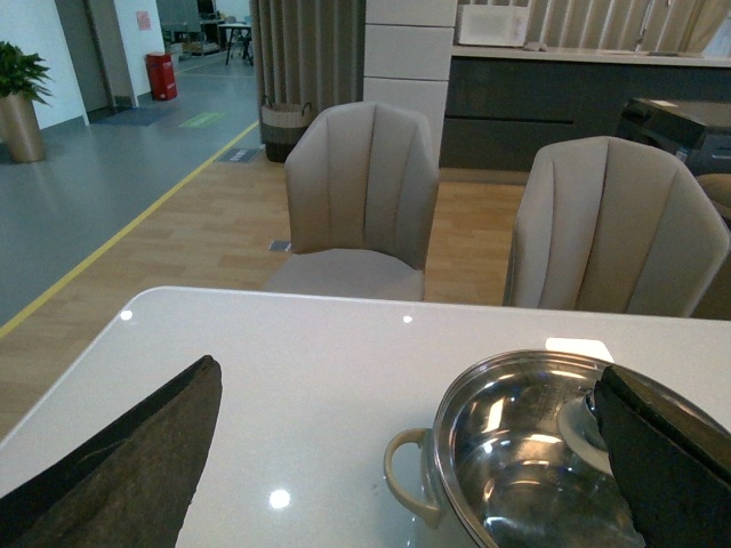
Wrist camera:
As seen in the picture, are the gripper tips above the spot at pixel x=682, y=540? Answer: yes
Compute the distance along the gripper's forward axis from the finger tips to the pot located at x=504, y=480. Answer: approximately 7.6 in
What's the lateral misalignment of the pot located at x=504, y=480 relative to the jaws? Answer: right 4.8 in
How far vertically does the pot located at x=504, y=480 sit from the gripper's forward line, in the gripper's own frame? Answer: down 11.8 in
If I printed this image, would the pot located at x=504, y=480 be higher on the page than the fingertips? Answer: no
